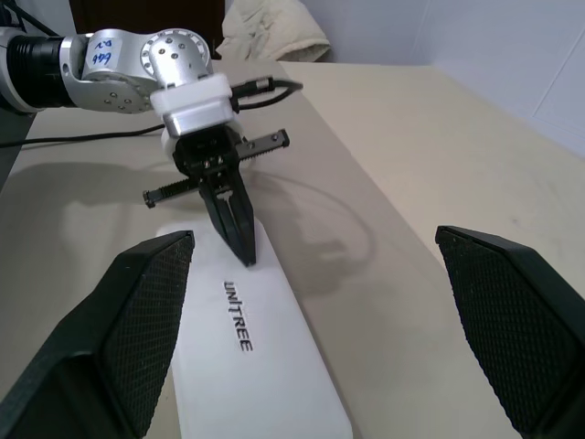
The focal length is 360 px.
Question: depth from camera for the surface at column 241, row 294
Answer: I'd say 27.3 centimetres.

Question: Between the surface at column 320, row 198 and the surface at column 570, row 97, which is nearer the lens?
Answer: The surface at column 320, row 198.

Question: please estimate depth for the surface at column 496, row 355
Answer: Depth: 7.4 centimetres.

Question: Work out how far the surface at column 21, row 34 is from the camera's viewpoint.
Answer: The camera is 29.9 centimetres from the surface at column 21, row 34.

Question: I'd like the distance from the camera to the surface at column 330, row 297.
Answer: Close to 28.6 centimetres.

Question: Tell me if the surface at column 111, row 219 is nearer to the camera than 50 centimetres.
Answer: yes

